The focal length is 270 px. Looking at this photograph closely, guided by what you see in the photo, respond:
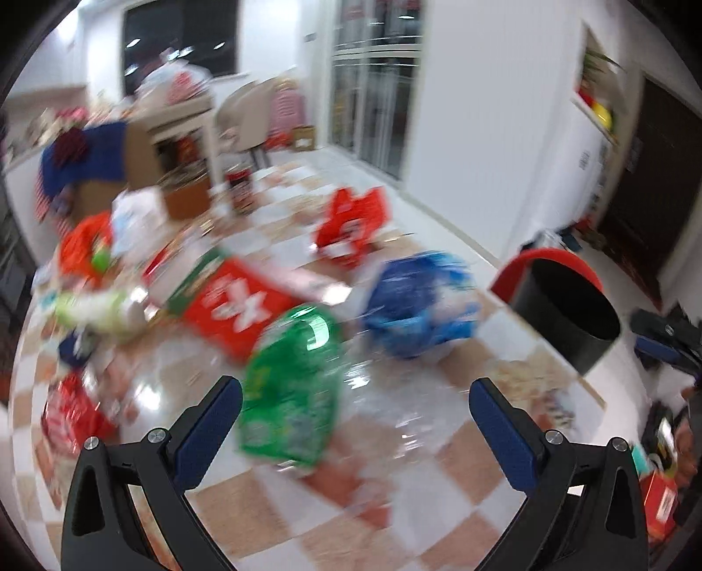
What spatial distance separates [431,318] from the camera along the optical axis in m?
0.23

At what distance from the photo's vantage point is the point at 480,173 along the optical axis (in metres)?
1.15

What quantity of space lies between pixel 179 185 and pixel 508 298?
698mm

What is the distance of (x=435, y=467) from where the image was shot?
187 millimetres

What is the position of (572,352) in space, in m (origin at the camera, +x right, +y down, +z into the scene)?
(0.305, 0.072, 0.282)

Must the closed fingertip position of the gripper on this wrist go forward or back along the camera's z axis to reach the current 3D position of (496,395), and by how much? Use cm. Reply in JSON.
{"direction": "back", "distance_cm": 4.3}

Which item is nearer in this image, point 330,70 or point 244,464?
point 244,464

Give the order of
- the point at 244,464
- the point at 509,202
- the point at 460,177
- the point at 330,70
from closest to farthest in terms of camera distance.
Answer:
the point at 244,464 < the point at 509,202 < the point at 460,177 < the point at 330,70

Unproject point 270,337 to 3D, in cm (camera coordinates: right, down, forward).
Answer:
(-6.4, 2.8, 20.3)

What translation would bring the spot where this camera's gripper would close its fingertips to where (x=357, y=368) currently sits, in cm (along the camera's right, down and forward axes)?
(0.4, 3.0, 12.2)

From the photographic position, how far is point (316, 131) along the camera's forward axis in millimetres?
2402

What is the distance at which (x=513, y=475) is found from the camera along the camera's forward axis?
0.06 metres

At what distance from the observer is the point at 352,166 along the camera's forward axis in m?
2.13

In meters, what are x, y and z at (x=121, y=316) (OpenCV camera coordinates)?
(-0.260, 0.018, 0.222)

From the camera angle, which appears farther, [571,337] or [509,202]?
[509,202]

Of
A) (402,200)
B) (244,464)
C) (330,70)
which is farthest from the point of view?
(330,70)

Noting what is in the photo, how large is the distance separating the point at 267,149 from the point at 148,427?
291.5cm

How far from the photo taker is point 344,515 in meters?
0.16

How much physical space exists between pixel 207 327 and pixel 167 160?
3.01m

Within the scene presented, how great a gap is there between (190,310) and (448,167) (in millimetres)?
1489

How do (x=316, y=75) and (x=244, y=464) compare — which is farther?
(x=316, y=75)

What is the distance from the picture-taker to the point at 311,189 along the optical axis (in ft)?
1.66

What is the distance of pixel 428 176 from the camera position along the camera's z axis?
1466 millimetres

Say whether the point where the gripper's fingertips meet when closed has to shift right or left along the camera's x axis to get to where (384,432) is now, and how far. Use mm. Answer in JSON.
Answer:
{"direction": "right", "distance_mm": 26}

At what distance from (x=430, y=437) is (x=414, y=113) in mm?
1678

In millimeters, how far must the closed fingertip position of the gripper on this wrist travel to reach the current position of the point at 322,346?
91

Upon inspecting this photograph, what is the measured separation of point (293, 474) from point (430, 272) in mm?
209
